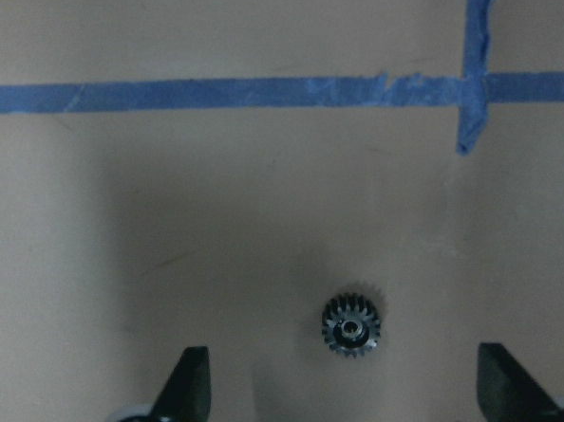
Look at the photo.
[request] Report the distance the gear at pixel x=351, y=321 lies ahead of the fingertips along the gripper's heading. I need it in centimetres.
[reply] 0.5cm.
